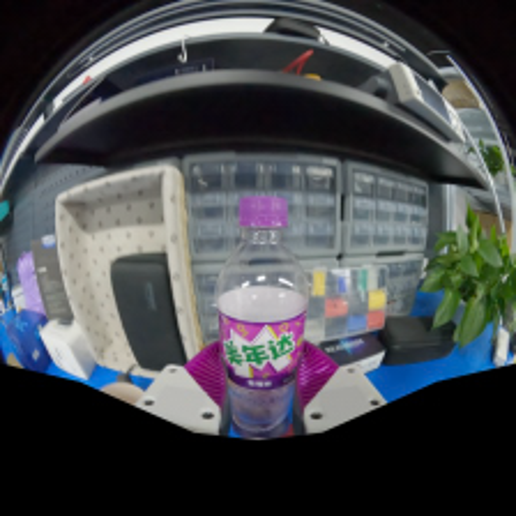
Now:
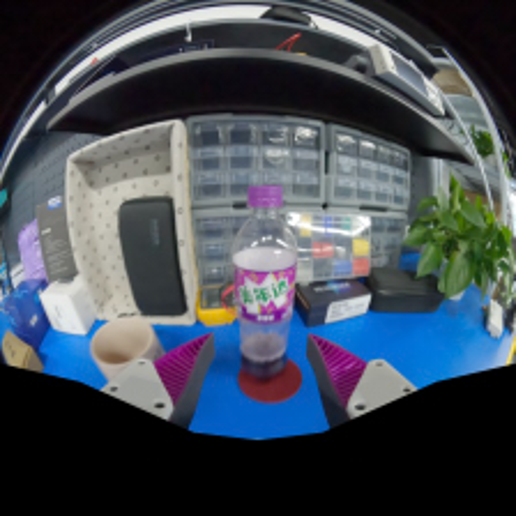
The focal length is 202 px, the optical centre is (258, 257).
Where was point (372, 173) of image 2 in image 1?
[390, 215]
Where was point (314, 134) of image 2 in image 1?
[329, 175]
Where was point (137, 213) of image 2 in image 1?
[130, 274]
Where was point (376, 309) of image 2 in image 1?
[389, 363]
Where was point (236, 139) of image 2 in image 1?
[240, 183]
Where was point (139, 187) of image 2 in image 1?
[133, 237]
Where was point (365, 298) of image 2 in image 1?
[378, 355]
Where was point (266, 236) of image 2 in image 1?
moved
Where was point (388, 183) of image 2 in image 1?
[406, 223]
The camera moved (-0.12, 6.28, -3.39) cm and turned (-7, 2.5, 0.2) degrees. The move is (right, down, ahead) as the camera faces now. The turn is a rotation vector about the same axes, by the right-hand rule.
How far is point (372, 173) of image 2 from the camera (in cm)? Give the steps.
Match in image 1: (390, 215)
Lens distortion: too large to triangulate
Depth ≈ 38.9 cm
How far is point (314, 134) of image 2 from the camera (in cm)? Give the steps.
Match in image 1: (329, 175)
Lens distortion: too large to triangulate
Depth ≈ 34.1 cm
